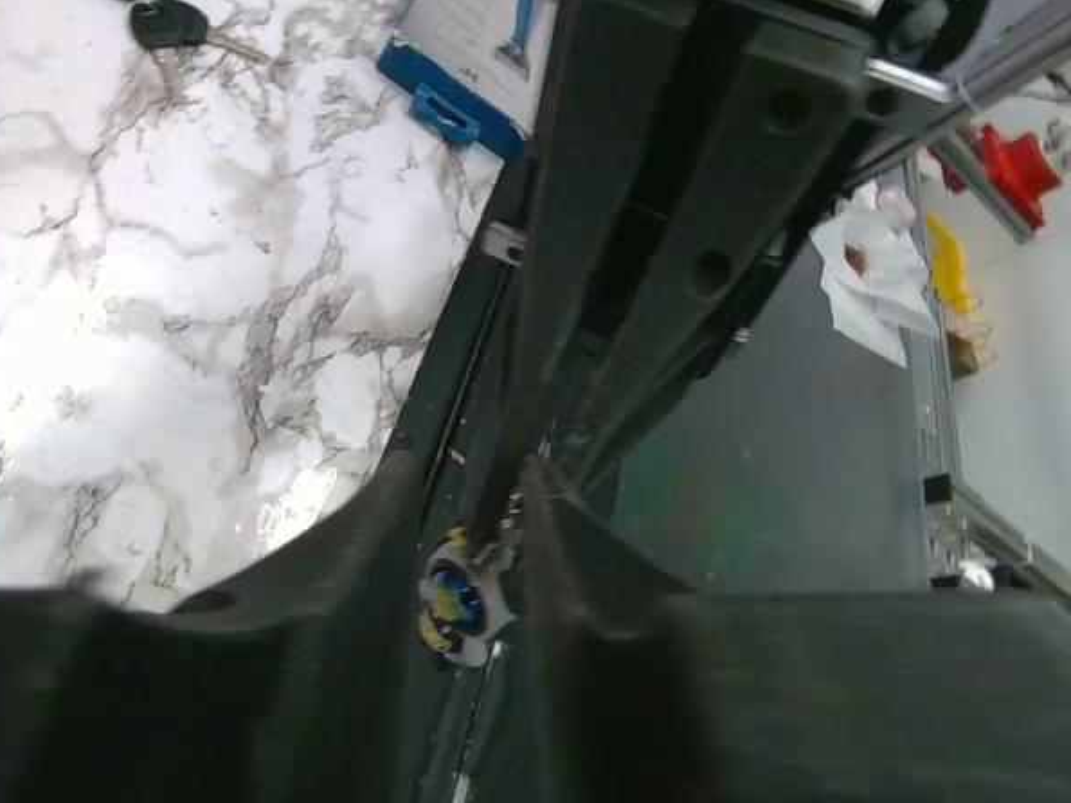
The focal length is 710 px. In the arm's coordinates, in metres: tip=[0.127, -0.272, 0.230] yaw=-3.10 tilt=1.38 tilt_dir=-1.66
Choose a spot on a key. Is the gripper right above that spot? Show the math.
Key: pixel (200, 33)
Going straight down, the gripper lands at: (215, 607)
Gap right in the image ≈ -0.066 m
Gap up in the image ≈ 0.310 m
Image right, in the arm's axes = (cos(yaw), sin(yaw)) = (cos(-3.10), sin(-3.10)) = (-0.999, -0.042)
Image up, in the arm's axes = (-sin(yaw), cos(yaw)) = (0.042, -0.999)
Move = gap right × image right + gap up × image up = -0.066 × (-0.999, -0.042) + 0.310 × (0.042, -0.999) = (0.079, -0.307) m
Target = tip + move = (0.127, -0.272) + (0.079, -0.307) = (0.206, -0.579) m
Distance to move = √(0.079² + (-0.307)²) = 0.317 m
Lined up (within 0.02 m)? 0.317 ≥ 0.02, so no
